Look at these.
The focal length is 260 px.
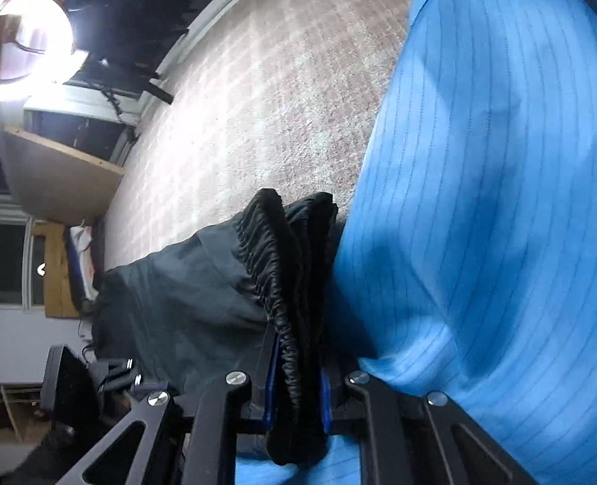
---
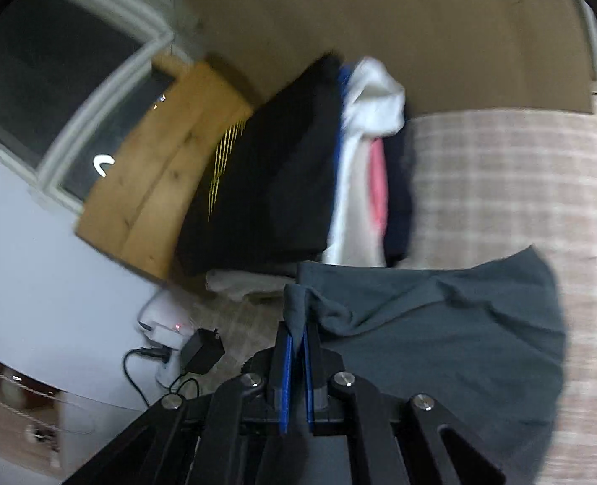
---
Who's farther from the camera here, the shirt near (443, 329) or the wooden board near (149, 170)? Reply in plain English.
Between the shirt near (443, 329) and the wooden board near (149, 170), the one lying at greater depth is the wooden board.
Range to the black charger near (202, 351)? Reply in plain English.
The depth of the black charger near (202, 351) is 32.3 centimetres.
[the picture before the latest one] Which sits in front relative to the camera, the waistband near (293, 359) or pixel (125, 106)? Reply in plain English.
Comparing the waistband near (293, 359) and pixel (125, 106), the smaller distance from the camera belongs to the waistband near (293, 359).
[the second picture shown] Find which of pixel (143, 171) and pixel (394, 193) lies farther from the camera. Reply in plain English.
Between pixel (143, 171) and pixel (394, 193), the one lying at greater depth is pixel (143, 171).
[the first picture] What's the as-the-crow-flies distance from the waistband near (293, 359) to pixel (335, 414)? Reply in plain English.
The waistband near (293, 359) and pixel (335, 414) sit about 2.8 centimetres from each other.
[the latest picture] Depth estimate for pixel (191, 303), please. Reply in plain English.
Judging by eye, pixel (191, 303) is 44.5 centimetres from the camera.
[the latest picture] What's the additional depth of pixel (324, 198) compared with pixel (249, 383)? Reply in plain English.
From the viewpoint, pixel (324, 198) is farther than pixel (249, 383) by approximately 11.9 centimetres.
